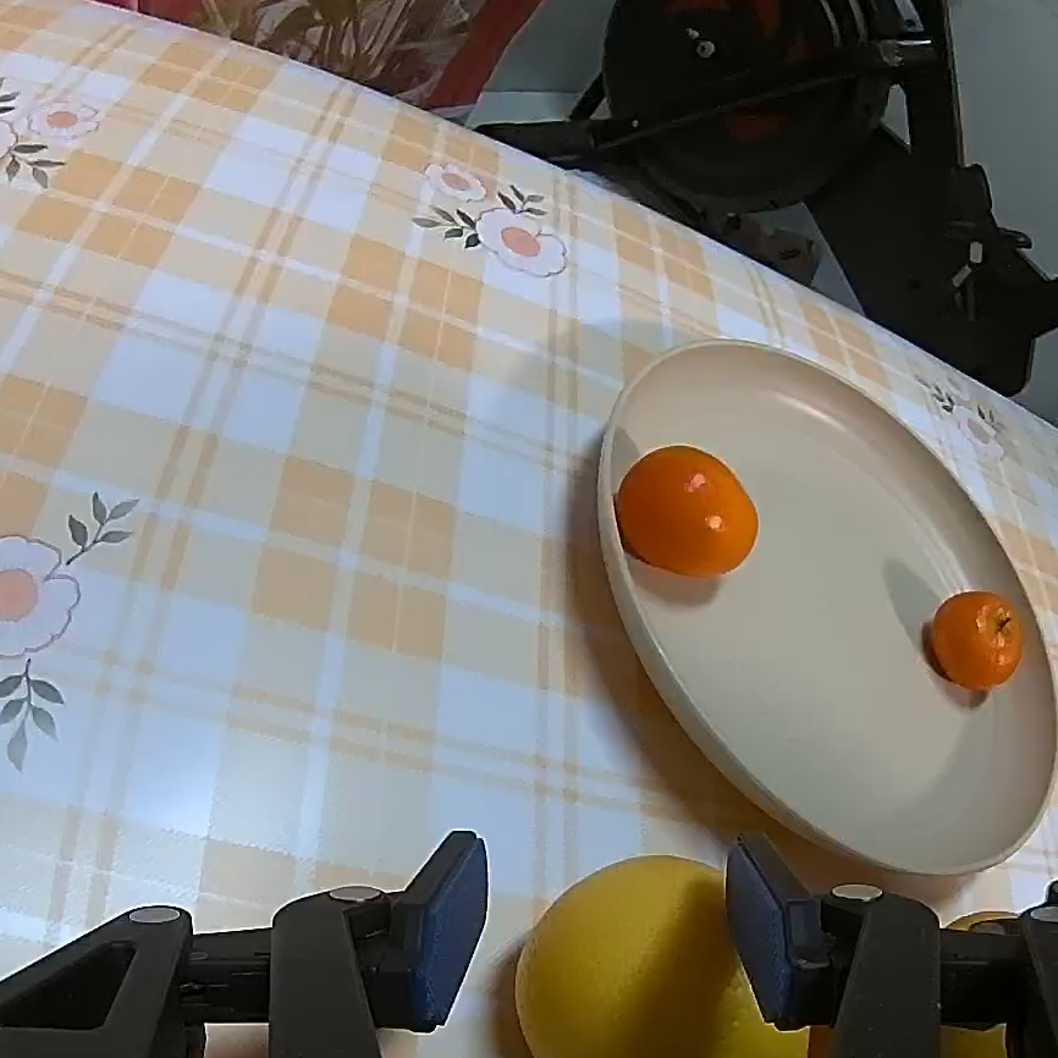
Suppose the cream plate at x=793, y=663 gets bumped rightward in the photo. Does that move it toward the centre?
no
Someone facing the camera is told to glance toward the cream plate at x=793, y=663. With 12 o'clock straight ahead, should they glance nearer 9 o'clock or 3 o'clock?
9 o'clock
